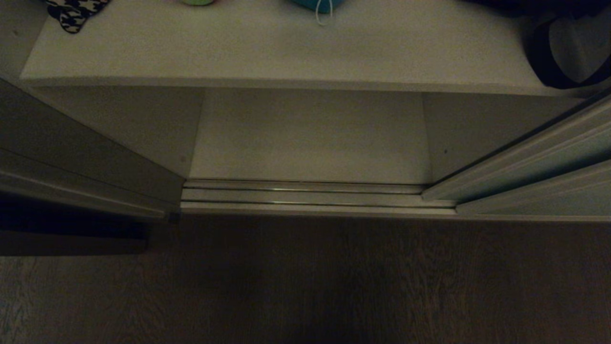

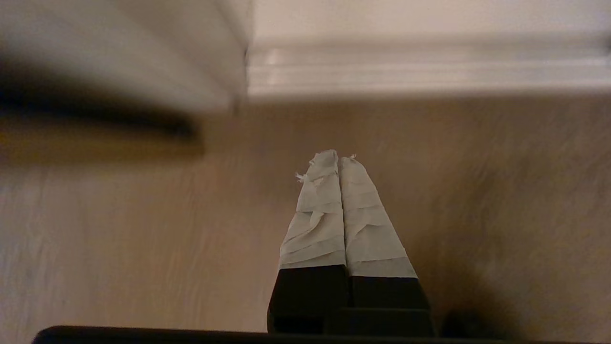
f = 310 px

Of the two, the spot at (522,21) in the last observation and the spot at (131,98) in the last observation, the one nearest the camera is the spot at (131,98) in the last observation.
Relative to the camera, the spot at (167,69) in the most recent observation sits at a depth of 40.1cm.
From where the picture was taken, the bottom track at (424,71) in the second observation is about 65.8cm away.
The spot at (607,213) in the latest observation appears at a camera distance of 76.9cm.
